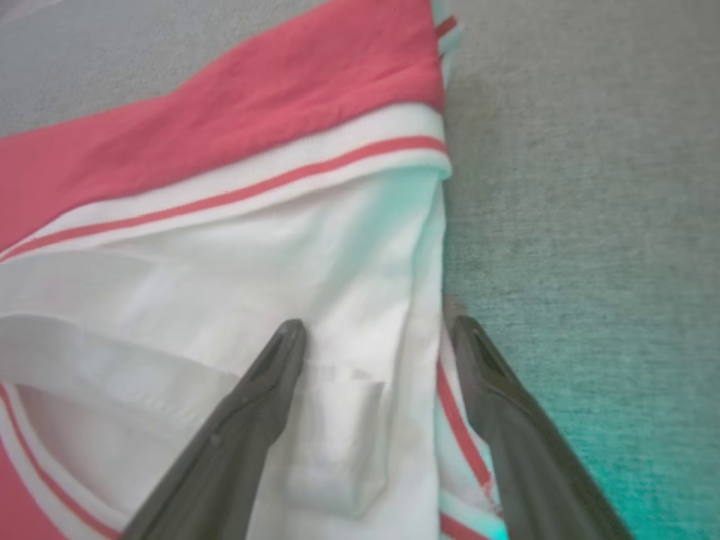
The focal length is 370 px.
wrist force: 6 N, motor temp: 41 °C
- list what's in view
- A folded red and white cloth with striped trim, a grey woven surface, and two dark gripper fingers.
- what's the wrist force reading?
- 6 N
- How far is the garment at (154,151) from point (627,268) (inches)?
- Around 6.0 in
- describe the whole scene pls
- A folded white and red fabric item with red-striped edging lies on a grey woven surface. Two dark gripper fingers reach in from the bottom, near the fabric's right edge. There's a turquoise tint toward the lower right.
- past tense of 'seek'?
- sought
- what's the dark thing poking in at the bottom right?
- a gripper finger
